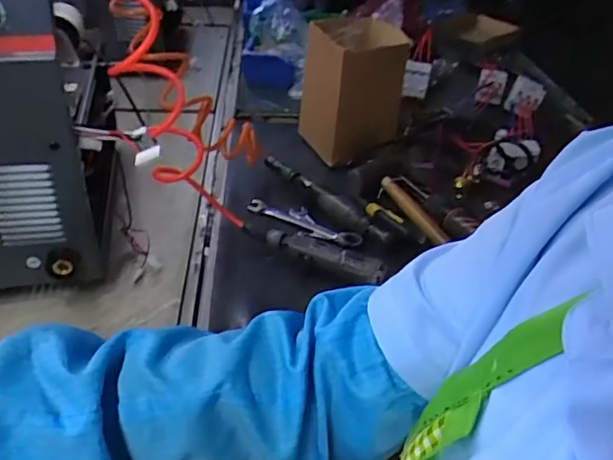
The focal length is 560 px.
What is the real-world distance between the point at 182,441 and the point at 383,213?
0.55 metres

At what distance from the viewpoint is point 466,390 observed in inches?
11.29

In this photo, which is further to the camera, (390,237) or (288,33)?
(288,33)

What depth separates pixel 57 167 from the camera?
2.040ft

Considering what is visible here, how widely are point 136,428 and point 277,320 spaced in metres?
0.11

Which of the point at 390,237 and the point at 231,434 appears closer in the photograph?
the point at 231,434

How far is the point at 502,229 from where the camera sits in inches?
12.25

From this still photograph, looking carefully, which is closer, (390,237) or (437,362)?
(437,362)

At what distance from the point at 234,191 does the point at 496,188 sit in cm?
42.2

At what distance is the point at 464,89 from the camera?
1.20m

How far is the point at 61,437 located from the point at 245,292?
1.493 feet

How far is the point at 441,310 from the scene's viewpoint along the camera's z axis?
0.31 m

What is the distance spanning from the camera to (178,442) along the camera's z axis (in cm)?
32.1

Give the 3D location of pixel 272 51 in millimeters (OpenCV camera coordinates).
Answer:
(-71, -378, 1191)

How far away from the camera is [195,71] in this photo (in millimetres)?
1392

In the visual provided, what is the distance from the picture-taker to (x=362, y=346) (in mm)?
336

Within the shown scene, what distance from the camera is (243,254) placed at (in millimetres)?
788

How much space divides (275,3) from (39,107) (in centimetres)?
70.7

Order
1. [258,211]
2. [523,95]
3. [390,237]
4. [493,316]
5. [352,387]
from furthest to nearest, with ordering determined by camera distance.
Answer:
[523,95] → [258,211] → [390,237] → [352,387] → [493,316]

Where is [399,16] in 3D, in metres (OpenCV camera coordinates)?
(0.217, -0.500, 1.319)

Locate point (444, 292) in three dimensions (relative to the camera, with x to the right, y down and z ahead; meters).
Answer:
(0.076, 0.034, 0.311)

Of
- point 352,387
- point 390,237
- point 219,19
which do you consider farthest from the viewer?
point 219,19

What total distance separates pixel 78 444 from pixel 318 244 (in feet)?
1.65
